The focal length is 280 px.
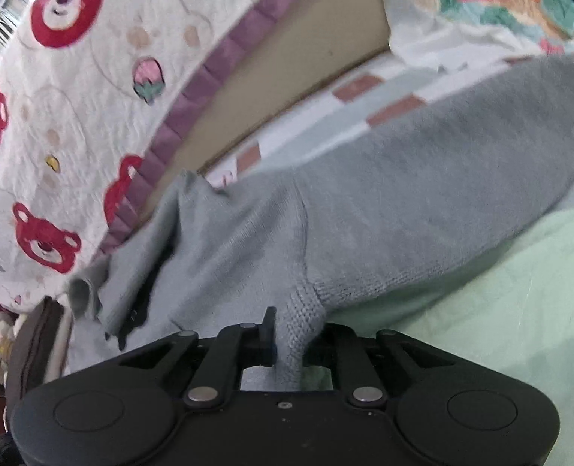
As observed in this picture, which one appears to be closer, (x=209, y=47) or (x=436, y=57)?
(x=436, y=57)

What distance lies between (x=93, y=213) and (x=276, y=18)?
52.8 centimetres

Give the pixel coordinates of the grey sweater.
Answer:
[382, 200]

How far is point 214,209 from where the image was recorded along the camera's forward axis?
284 mm

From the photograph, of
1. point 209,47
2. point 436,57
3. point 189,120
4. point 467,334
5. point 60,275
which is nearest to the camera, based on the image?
point 467,334

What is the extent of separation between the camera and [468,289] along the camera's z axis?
12.9 cm

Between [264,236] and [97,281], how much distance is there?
1.240 feet

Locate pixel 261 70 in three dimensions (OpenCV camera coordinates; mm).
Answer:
(-41, -260, 392)

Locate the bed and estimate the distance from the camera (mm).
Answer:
(514, 309), 104 mm

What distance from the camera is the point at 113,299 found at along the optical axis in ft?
1.085

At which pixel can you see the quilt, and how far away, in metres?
(83, 114), 0.377 metres

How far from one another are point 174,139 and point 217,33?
0.642ft

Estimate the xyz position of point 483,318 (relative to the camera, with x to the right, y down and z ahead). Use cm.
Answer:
(10.2, 4.3, 11.4)

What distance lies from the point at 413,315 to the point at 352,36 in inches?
17.22

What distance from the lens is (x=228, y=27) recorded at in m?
0.323

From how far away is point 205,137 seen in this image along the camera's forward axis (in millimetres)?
456

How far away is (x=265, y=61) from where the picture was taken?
383 millimetres

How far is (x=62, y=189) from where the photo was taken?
462 millimetres

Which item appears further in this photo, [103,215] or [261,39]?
[103,215]

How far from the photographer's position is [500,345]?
100 millimetres
